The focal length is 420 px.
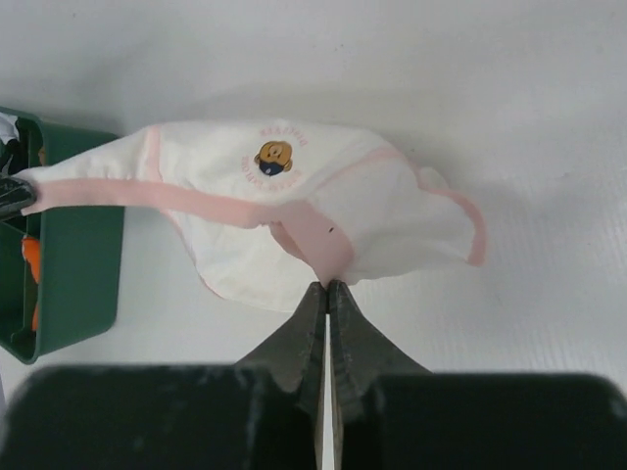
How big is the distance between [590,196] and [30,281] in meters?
0.493

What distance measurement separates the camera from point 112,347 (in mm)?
478

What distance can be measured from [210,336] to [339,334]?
0.324m

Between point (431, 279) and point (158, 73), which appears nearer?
point (431, 279)

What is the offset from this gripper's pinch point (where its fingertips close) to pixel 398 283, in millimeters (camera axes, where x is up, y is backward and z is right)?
(-16, -138, 54)

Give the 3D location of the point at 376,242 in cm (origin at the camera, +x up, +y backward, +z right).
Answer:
(-0.3, -17.2, 2.5)

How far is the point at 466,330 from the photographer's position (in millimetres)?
266

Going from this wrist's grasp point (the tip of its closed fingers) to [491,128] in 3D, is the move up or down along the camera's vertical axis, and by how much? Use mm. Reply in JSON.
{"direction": "up", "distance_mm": 81}

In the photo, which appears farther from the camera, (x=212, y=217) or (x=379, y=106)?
(x=379, y=106)

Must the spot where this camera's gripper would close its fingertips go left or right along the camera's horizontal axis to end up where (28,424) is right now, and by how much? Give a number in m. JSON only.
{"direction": "left", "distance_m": 0.024}

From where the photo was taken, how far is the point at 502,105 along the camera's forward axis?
0.244 metres

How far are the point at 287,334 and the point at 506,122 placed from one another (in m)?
0.211

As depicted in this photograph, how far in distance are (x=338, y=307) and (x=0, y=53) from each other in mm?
660

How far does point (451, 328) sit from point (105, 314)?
1.186 feet

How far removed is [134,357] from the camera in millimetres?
457

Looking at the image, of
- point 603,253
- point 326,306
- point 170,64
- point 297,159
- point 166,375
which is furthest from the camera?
point 170,64

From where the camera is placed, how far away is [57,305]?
0.402 m

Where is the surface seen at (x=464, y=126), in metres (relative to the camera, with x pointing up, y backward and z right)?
(0.067, -0.256, 0.093)

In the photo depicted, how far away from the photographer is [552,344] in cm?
24.0

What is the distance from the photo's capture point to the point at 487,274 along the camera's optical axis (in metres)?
0.255

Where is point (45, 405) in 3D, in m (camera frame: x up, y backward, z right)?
(-0.013, -0.032, -0.020)

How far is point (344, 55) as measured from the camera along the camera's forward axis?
297 mm

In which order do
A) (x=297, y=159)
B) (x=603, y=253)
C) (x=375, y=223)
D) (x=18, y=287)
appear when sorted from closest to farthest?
(x=375, y=223)
(x=297, y=159)
(x=603, y=253)
(x=18, y=287)

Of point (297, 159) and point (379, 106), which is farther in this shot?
point (379, 106)

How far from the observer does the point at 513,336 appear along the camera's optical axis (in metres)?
0.251

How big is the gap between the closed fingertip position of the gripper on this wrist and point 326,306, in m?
0.031

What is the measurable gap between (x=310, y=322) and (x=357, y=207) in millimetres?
83
